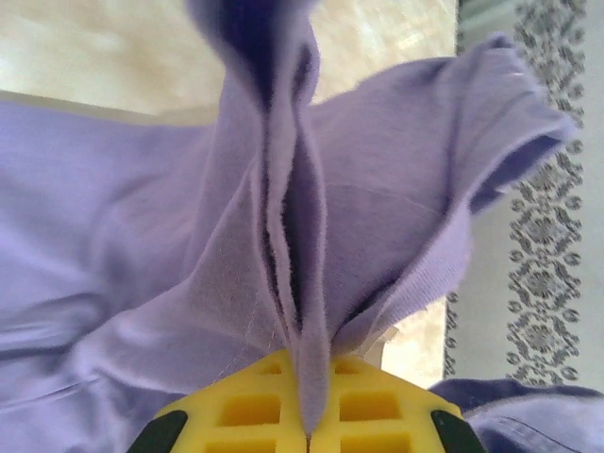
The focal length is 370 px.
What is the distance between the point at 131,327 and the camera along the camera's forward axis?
7.02 inches

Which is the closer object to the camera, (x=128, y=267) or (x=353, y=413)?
(x=353, y=413)

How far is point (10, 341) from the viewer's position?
0.178 meters

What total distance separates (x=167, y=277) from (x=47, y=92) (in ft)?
0.384

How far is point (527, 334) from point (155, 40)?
0.457 metres

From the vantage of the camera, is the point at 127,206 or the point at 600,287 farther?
the point at 600,287

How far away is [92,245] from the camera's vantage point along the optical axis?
19.7cm

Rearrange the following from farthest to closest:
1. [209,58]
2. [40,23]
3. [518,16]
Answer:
[518,16], [209,58], [40,23]

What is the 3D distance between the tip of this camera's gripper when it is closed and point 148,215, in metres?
0.150

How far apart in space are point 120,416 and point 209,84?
0.687 feet

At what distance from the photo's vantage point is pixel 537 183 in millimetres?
417

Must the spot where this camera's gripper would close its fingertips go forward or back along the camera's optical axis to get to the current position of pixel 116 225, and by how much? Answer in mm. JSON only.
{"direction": "forward", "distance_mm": 108}

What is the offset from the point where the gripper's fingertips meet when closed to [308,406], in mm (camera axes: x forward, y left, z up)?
(-28, 0, 4)

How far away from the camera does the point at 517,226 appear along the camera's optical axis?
1.412ft

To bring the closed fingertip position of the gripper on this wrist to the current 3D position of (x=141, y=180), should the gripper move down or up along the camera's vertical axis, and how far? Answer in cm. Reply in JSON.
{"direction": "up", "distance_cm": 6.4}

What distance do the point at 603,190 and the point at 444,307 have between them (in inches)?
7.74

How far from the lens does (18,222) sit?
0.178 m

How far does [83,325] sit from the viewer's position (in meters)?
0.194

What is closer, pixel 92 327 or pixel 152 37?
pixel 92 327

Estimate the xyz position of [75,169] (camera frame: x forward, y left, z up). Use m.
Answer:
(0.194, 0.120, 0.032)

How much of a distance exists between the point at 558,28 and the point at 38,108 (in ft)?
1.640

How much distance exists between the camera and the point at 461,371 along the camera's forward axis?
0.472 meters

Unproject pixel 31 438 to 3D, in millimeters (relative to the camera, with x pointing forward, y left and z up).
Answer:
(185, 136, -105)

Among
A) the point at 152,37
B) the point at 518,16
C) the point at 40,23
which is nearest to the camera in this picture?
the point at 40,23

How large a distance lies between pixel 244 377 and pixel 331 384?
0.018m

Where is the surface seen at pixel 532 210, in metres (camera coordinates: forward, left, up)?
(0.419, -0.262, 0.022)

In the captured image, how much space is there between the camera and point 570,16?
39.9 centimetres
